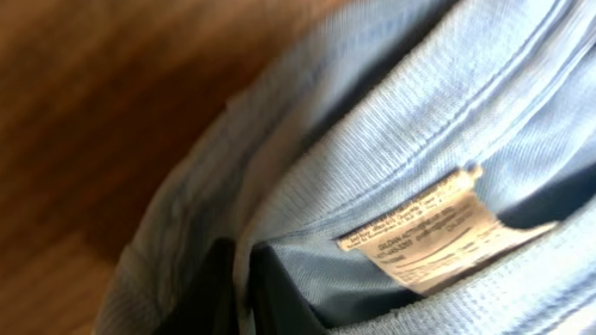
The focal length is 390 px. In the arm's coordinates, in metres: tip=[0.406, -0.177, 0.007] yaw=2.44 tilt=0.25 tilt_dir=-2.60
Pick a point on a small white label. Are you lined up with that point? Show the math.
Small white label: at (438, 237)
Where the gripper would land: (239, 246)
Error right in the image ~ 0.055 m
Error up in the image ~ 0.000 m
Image right, in the arm's axes = (cos(yaw), sin(yaw)) = (cos(2.44), sin(2.44)) = (-0.764, 0.645)
Image up, in the arm's axes = (-sin(yaw), cos(yaw)) = (-0.645, -0.764)
Move = error right * image right + error up * image up = 0.055 * (-0.764, 0.645) + 0.000 * (-0.645, -0.764) = (-0.042, 0.035) m
Target = tip + move = (0.406, -0.177) + (-0.042, 0.035) = (0.364, -0.142) m
Length of the move = sqrt((-0.042)**2 + 0.035**2) = 0.055 m
Lined up (within 0.02 m)? 0.055 >= 0.02, so no
